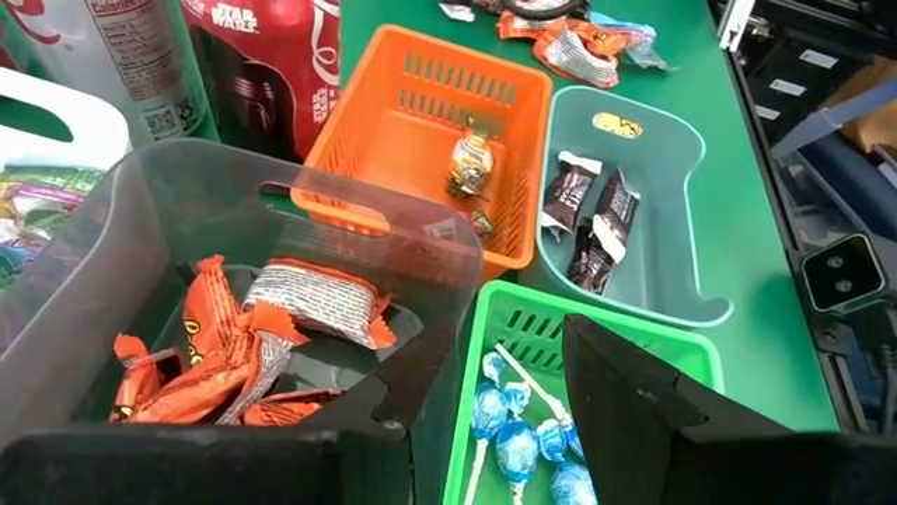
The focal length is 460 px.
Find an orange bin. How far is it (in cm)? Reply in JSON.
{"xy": [425, 83], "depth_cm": 30.4}
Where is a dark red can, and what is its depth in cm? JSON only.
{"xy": [266, 41], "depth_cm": 18.1}
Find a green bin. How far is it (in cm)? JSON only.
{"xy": [519, 320], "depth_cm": 21.0}
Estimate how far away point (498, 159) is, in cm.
31.8
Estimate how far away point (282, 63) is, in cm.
19.1
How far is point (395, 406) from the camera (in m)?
0.063
